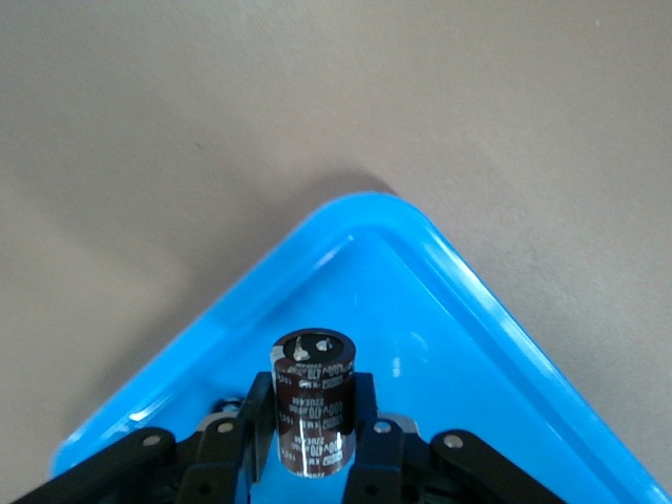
Prompt: What's the grasp width for the dark brown electrolytic capacitor? In cm, please. Return JSON.
Response: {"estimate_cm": 2.7}

Prompt: Please estimate the real-world length of the dark brown electrolytic capacitor, taking its longest visible dimension. In cm, please. Return JSON.
Response: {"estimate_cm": 5.2}

